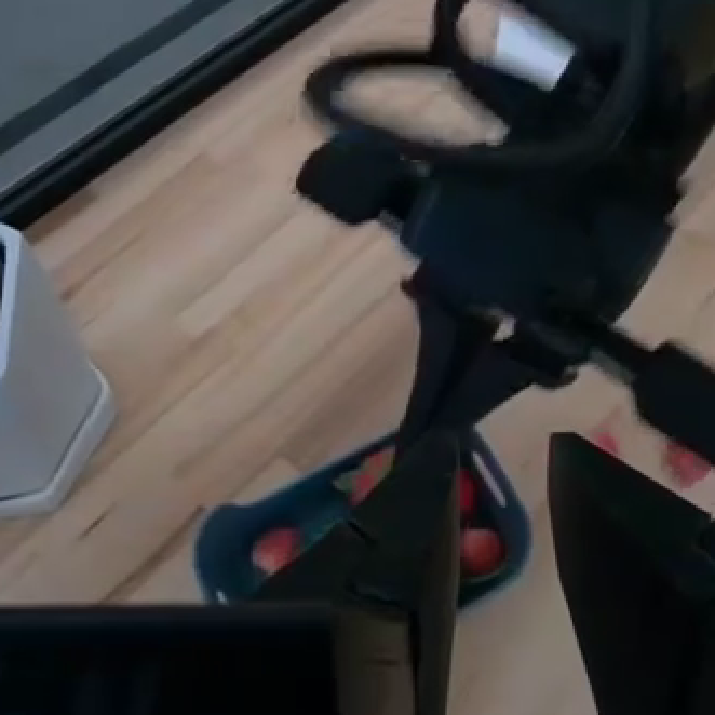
Depth of the small teal-blue plastic tub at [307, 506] from the viewer? (in inches) Digits only. 15
Please state the horizontal and vertical adjustment that aligns the gripper's axis with the small teal-blue plastic tub. (in inches) left by 3, then down by 6
Suppose you drive the end effector forward by 5.1 inches. Would you still come up short of the strawberry at [480, 547]? Answer yes or no. Yes.
For the tool to point directly at the strawberry at [480, 547], does it move up or down in the camera picture? down
